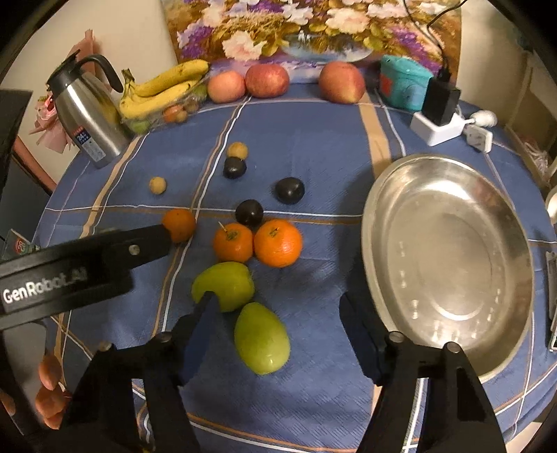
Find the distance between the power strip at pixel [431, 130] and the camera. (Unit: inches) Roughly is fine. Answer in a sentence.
The camera is separated from the power strip at pixel [431, 130] by 8 inches.
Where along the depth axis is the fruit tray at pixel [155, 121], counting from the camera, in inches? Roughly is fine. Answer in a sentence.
The fruit tray at pixel [155, 121] is at a depth of 13 inches.
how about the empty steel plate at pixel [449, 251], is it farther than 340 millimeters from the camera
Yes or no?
no
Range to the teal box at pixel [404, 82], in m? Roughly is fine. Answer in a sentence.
From the viewpoint of this photo, the teal box at pixel [404, 82] is 0.22 meters away.
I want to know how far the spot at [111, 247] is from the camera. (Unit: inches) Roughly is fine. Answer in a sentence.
From the lens, the spot at [111, 247] is about 3 inches away.
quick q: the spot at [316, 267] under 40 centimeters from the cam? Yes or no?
yes
